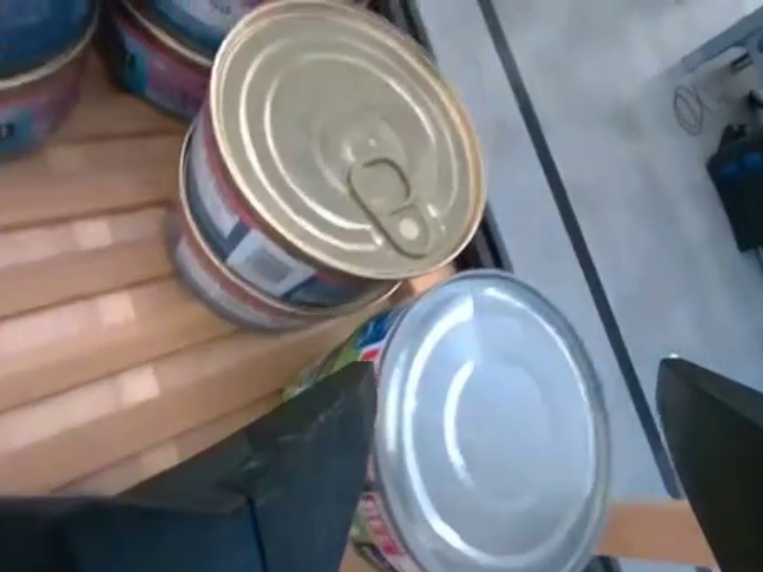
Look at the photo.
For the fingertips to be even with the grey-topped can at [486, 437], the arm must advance 0.020 meters.
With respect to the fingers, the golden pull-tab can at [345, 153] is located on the left.
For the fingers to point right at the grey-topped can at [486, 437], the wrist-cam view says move down.
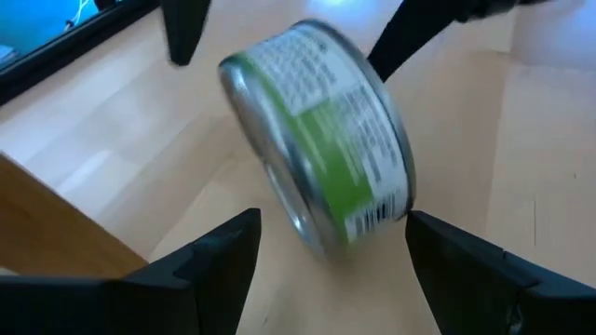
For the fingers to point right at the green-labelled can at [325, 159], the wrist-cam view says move up.
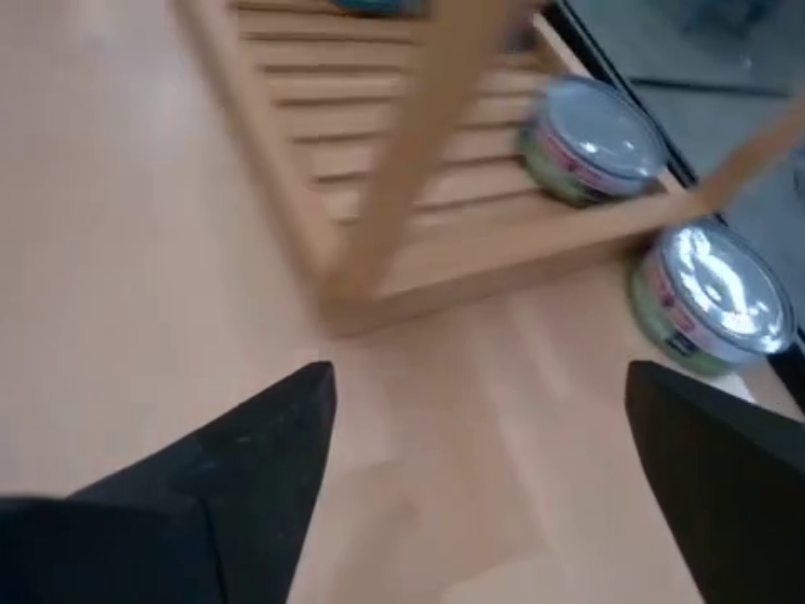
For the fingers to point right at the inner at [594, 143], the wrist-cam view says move up.
